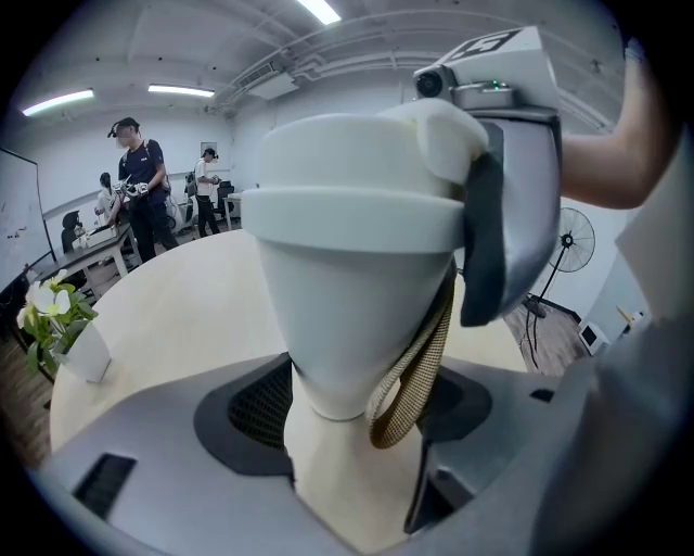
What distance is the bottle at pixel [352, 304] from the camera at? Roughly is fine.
6 cm
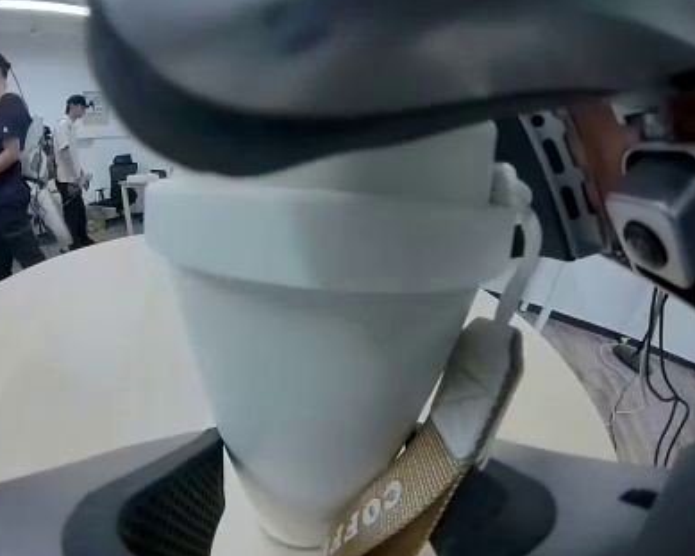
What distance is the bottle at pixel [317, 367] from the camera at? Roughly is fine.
6 cm
